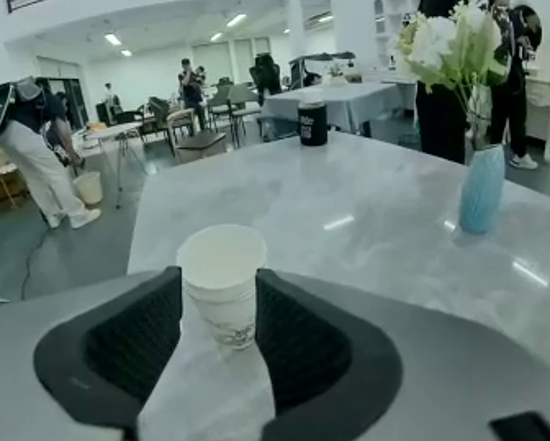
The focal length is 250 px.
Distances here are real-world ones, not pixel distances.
the point at <7, 187> ↔ the point at <374, 25> distance: 5.81 metres
the point at <259, 253> depth from viewpoint: 0.20 metres
distance from the point at <108, 77> to the point at <329, 153>: 5.68 metres
closer to camera (the point at <197, 353> vs the point at <374, 25>): The point at <197, 353>
distance from camera to the point at <329, 153>: 0.65 metres
which farther the point at <282, 181> vs the point at <7, 187>: The point at <7, 187>
Euclidean the point at <282, 181>–the point at <197, 353>: 0.38 metres
the point at <108, 77> camera distance: 3.93 metres
